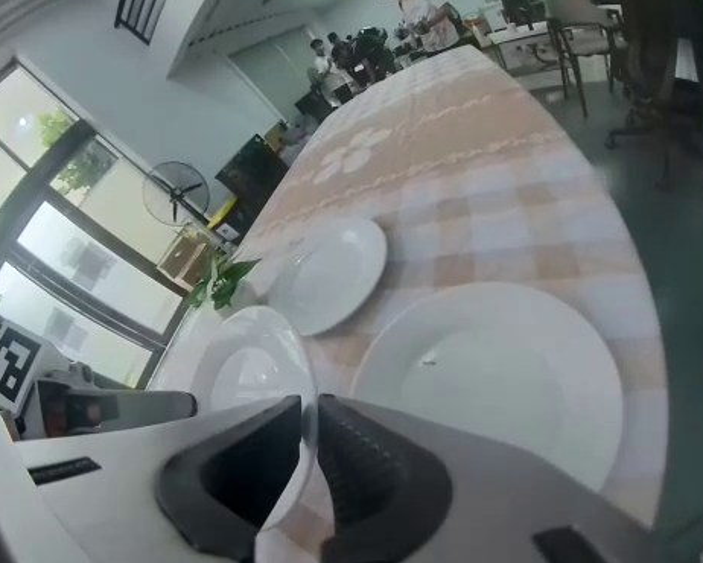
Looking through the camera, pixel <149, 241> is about two thousand seventy-eight millimetres away.
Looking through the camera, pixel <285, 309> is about two hundred forty-eight millimetres away.
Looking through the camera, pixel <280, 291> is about two hundred seventy-one millimetres away.
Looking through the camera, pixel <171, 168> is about one thousand nine hundred forty-six millimetres away.
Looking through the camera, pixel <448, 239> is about one hundred ninety-three millimetres away.
